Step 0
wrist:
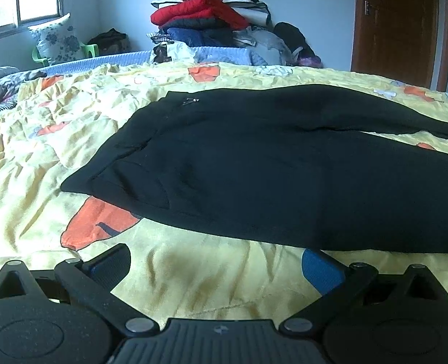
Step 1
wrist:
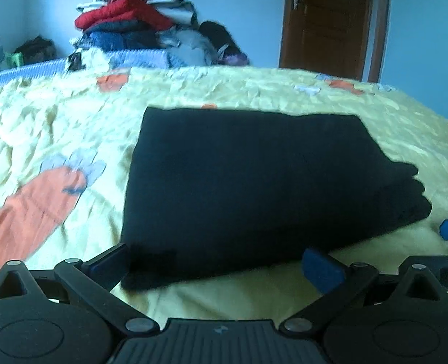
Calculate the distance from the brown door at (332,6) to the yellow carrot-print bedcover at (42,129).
~2.60 m.
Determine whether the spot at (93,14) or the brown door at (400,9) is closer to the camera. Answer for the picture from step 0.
The brown door at (400,9).
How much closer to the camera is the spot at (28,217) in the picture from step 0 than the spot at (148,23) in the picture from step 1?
1.38 m.
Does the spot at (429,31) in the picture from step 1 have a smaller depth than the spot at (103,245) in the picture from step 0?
No.
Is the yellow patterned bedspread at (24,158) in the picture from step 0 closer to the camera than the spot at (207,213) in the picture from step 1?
No.
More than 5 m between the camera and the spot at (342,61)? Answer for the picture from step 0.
No.
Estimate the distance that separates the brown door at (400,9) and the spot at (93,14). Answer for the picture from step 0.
~3.12 m.
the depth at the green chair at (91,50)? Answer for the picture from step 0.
~1.92 m.
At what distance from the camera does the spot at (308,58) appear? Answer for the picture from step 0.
~2.05 m.
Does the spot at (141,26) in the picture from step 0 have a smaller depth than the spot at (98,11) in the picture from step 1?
No.
